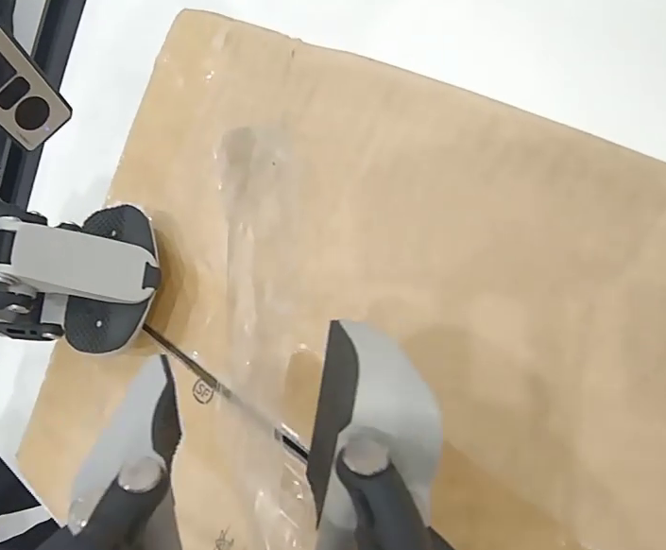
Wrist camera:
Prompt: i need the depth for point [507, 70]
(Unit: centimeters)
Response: Estimated at 29.3 cm.

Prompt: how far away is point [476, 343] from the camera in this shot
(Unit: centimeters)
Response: 13.4 cm, roughly.

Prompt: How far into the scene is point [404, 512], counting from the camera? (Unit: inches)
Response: It's 2.9 in away.

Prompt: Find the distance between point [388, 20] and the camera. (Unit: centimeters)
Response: 32.8 cm or so.

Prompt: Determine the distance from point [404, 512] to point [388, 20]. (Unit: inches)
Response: Approximately 12.9 in.

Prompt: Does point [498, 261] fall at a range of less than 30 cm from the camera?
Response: yes

